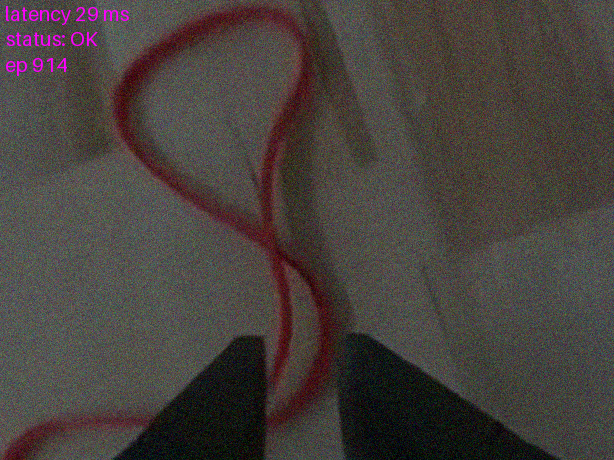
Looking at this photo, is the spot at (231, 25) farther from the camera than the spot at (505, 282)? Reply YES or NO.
YES
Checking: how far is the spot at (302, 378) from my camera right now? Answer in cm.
About 13.2 cm
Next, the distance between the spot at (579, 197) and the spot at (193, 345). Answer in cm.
About 7.5 cm
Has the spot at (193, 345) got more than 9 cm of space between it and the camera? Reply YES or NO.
YES
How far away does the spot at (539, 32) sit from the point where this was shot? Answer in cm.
About 13.9 cm
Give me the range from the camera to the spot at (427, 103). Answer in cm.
About 14.0 cm
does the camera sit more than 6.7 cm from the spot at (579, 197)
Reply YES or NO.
YES
